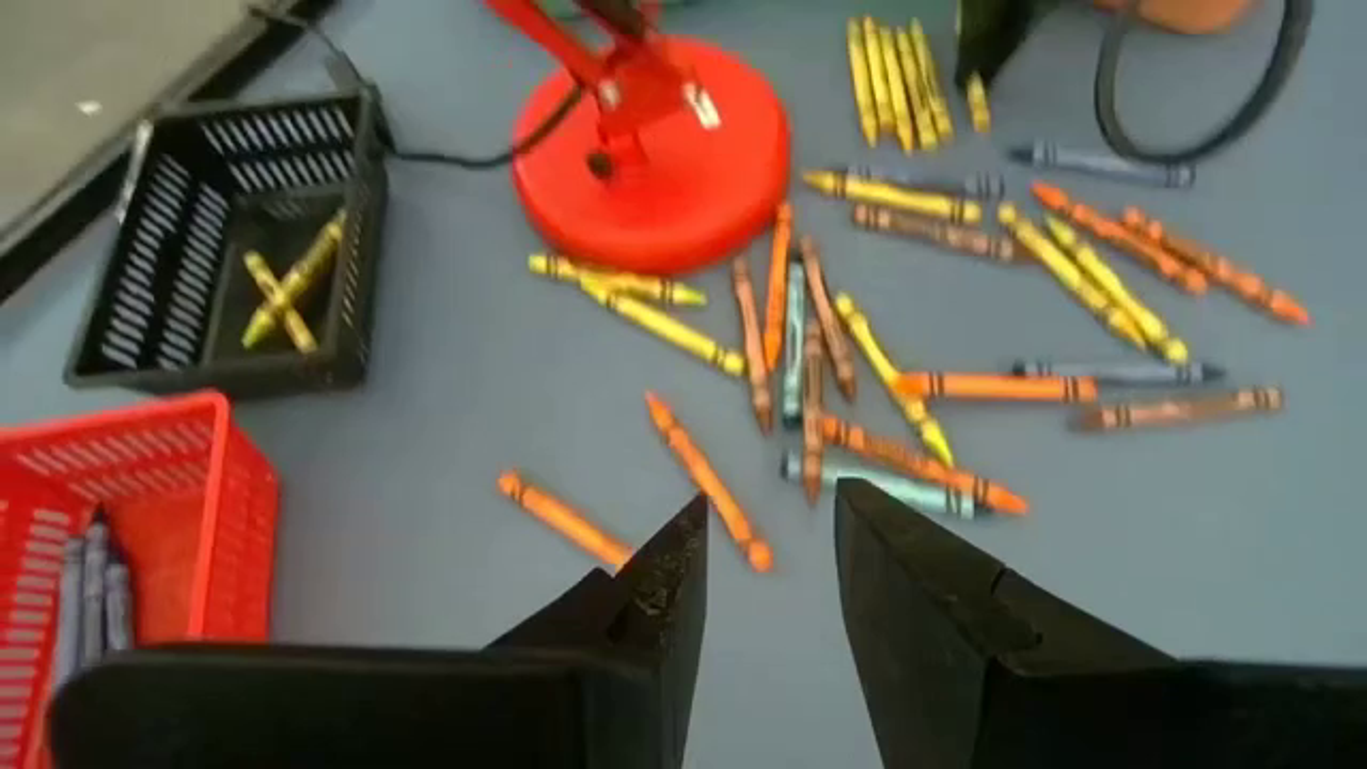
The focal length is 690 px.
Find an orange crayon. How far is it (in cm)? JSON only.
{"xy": [695, 462], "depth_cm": 29.9}
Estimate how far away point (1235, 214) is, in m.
0.345
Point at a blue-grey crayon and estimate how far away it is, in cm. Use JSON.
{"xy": [1047, 157], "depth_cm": 36.1}
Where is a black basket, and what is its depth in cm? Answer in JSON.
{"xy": [248, 169], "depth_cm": 36.9}
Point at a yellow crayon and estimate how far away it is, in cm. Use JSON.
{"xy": [620, 302], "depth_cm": 33.5}
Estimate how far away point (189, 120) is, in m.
0.344
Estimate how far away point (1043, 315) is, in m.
0.326
